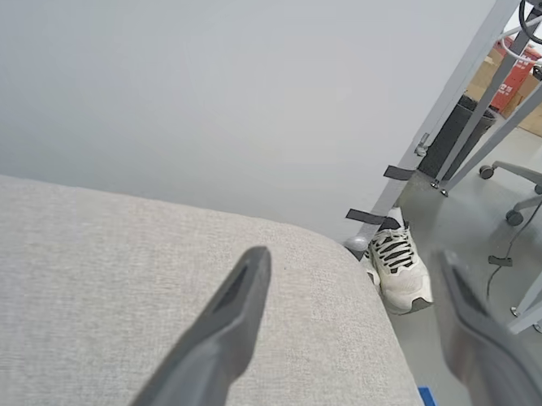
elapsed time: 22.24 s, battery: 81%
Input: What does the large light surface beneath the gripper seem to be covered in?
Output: Woven fabric
Input: What distance is pixel <42, 204> from the camera at? Answer in a sentence.
Output: Seen from the camera, pixel <42, 204> lies at a depth of 332 millimeters.
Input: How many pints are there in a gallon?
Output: 8 pints
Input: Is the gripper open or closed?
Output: The gripper is open.
Input: Which one is less deep in the scene, pixel <350, 367> or the spot @ <399, 264>? Answer in a sentence.
Output: In this photo, of pixel <350, 367> and the spot @ <399, 264>, the one closer to the camera is pixel <350, 367>.
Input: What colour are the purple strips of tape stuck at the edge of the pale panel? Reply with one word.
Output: Black
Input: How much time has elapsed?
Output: The elapsed time is 22.24 s.
